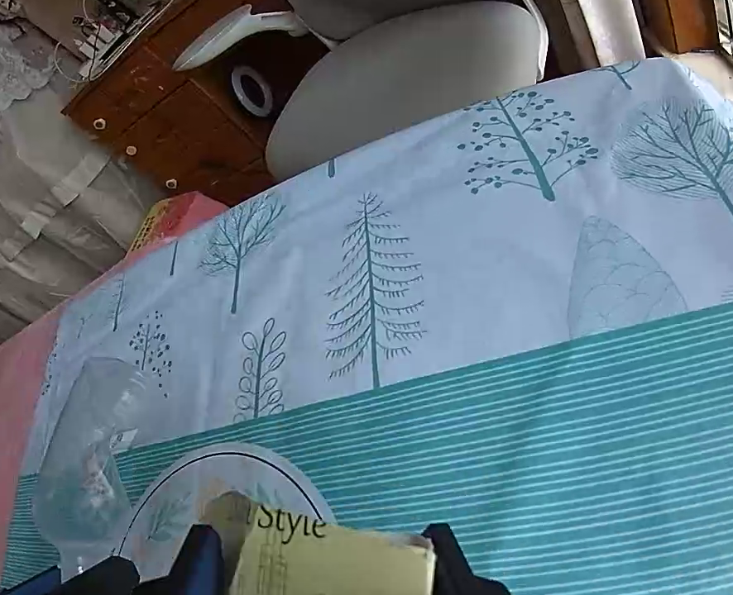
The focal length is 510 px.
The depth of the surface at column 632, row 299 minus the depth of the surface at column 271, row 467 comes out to -5 cm.
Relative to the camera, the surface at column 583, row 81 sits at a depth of 30 cm.
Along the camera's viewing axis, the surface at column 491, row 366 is 23 cm out.
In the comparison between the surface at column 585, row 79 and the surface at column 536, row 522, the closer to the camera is the surface at column 536, row 522.
